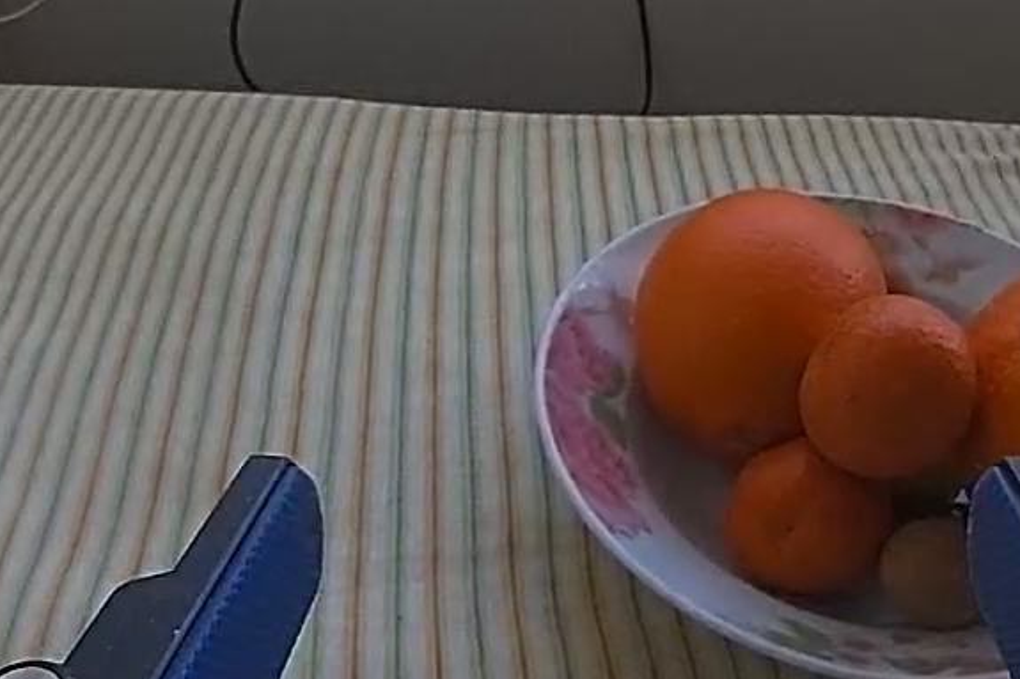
<question>Is the mandarin at (891, 383) narrow enough to be grasped by fingers that can open only to 1.9 centimetres?
[1] No [2] Yes</question>
<answer>1</answer>
<question>Considering only the image's vertical axis, to reach the flowered bowl at (595, 426), which way does the brownish kiwi at (926, 571) need to move?
[1] up [2] down</question>
<answer>1</answer>
<question>Ignoring left and right, is the mandarin at (891, 383) up or down from the brownish kiwi at (926, 571) in the picture?
[1] up [2] down</question>
<answer>1</answer>
<question>To get to the large orange at (753, 318) in this view, which way must the flowered bowl at (595, 426) slide, left or right?
[1] right [2] left</question>
<answer>1</answer>
<question>If the brownish kiwi at (926, 571) stays put, which way does the flowered bowl at (595, 426) go to reach it, right or left?
[1] left [2] right</question>
<answer>2</answer>
<question>To bring the mandarin at (891, 383) to the flowered bowl at (595, 426), should the robot move it toward the left or the right side of the image?
[1] right [2] left</question>
<answer>2</answer>
<question>Relative to where the flowered bowl at (595, 426) is in the frame, is the large orange at (753, 318) up or down?
[1] up [2] down</question>
<answer>1</answer>
